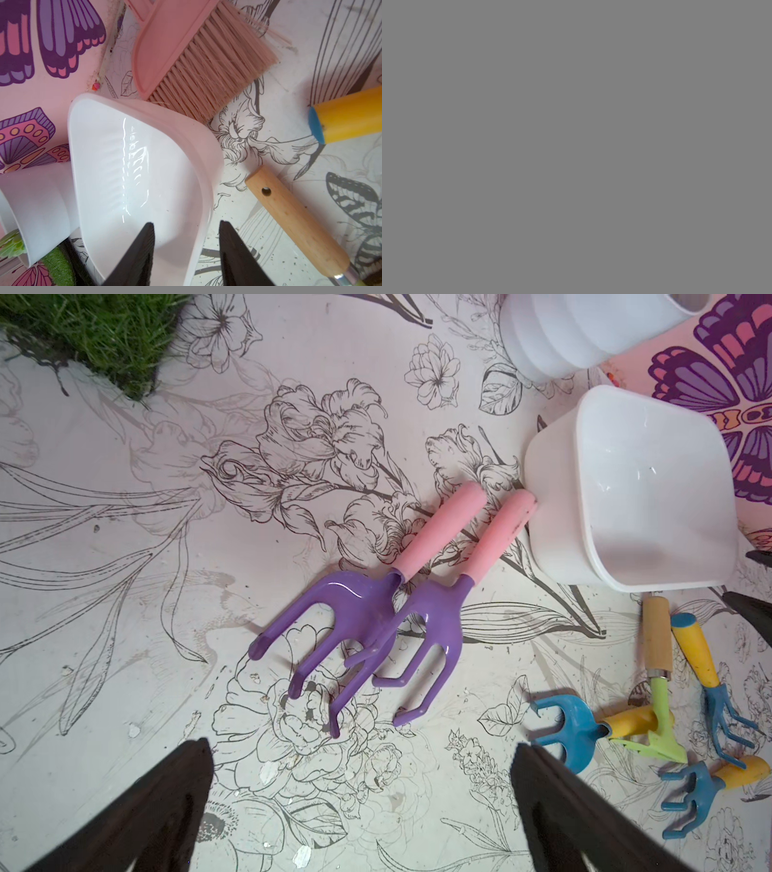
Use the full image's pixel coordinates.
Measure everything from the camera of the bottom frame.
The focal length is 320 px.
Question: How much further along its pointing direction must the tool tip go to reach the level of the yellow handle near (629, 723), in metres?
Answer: 0.17 metres.

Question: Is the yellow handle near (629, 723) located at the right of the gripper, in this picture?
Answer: Yes.

